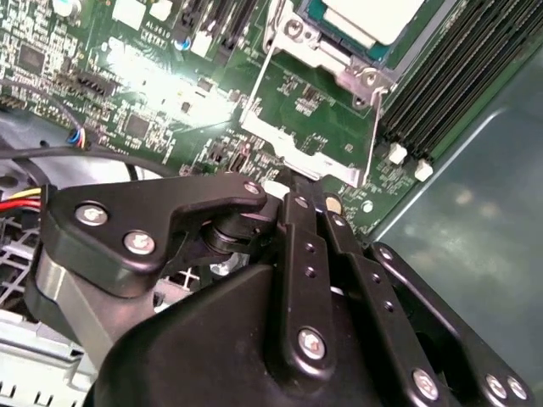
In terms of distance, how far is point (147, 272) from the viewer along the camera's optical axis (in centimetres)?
6.7

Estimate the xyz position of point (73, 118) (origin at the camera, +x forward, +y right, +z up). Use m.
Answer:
(0.169, -0.100, 0.042)

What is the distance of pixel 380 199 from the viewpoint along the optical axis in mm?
217

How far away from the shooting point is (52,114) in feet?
0.602

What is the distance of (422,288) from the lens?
108 mm

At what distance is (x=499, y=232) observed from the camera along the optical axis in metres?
0.149

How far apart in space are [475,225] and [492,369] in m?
0.093

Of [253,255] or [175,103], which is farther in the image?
[175,103]

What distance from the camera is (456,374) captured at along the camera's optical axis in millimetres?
86

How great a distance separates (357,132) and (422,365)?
0.473 ft

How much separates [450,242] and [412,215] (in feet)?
0.119

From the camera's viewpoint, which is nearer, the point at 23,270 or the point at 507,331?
the point at 507,331

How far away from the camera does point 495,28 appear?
0.163 m

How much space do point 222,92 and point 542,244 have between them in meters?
0.160

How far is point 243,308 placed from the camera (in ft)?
0.238

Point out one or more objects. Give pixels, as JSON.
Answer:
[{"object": "cpu cover", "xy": [299, 161]}]

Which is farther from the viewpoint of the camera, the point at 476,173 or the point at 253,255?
the point at 476,173

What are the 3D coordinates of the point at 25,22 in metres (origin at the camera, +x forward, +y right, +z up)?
(0.160, -0.118, 0.086)
